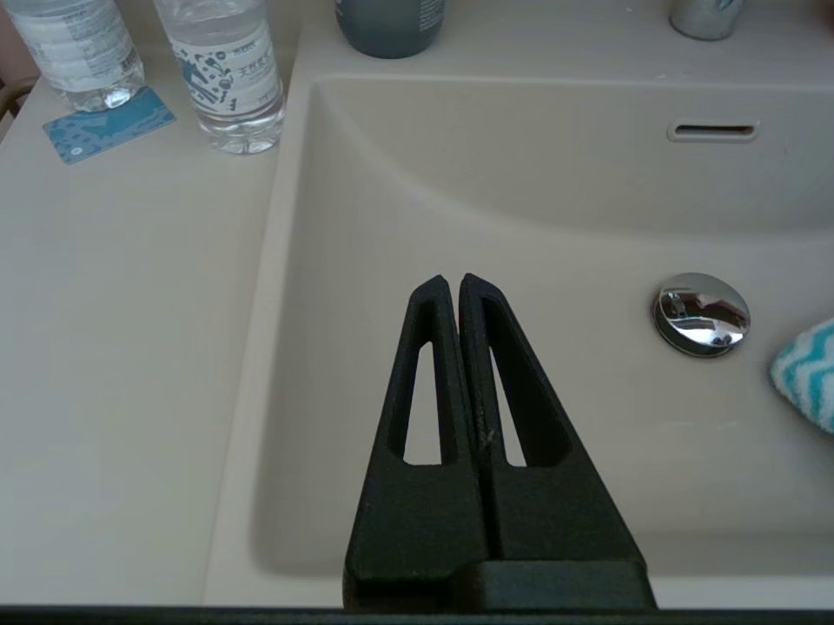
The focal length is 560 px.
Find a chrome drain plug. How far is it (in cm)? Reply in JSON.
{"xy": [702, 313], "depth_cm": 41.7}
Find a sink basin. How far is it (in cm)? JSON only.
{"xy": [512, 179], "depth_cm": 43.8}
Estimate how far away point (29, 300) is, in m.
0.350
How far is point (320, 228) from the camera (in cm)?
34.8
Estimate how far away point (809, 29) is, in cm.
42.2
